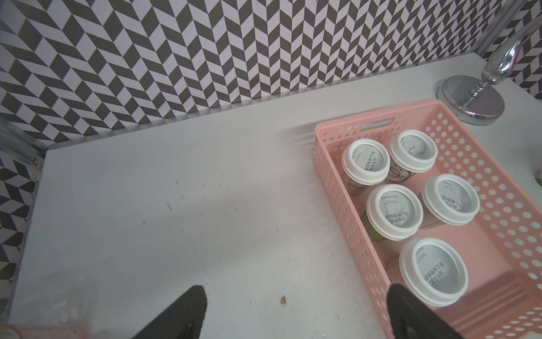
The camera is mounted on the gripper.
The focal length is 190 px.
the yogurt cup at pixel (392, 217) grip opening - 7.5 centimetres.
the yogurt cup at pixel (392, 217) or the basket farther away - The basket.
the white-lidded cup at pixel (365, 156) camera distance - 29.8 centimetres.
